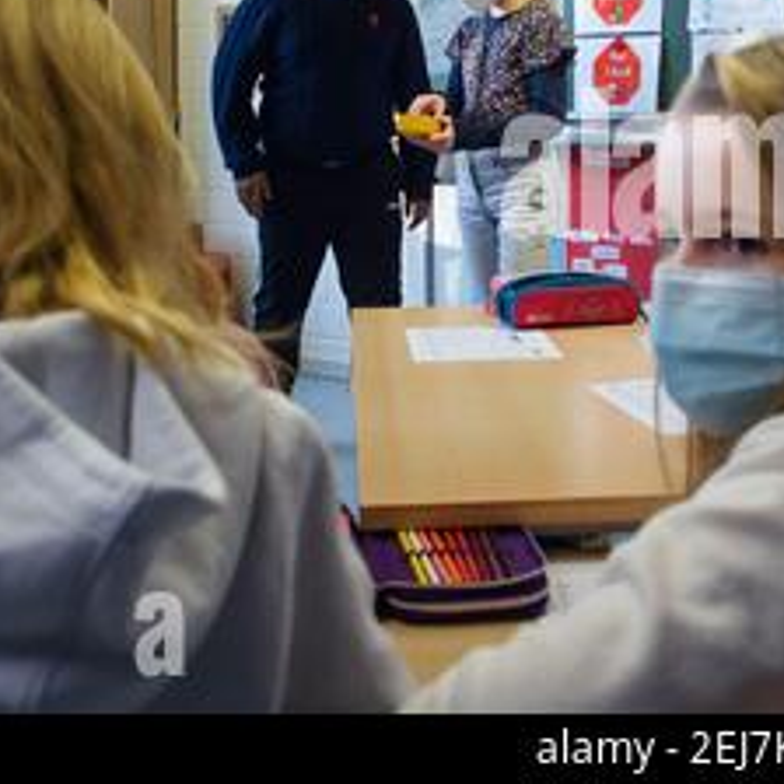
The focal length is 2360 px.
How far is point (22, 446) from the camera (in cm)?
156.3
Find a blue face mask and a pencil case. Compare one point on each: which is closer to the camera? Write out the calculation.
Blue face mask: at (726, 341), depth ≈ 182.1 cm
Pencil case: at (453, 572), depth ≈ 213.8 cm
Depths: 182.1 < 213.8
Closer to the camera: blue face mask
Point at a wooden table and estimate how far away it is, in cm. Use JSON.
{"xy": [505, 432], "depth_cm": 255.8}
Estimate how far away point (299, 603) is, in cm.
170.7
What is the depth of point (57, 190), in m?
1.720
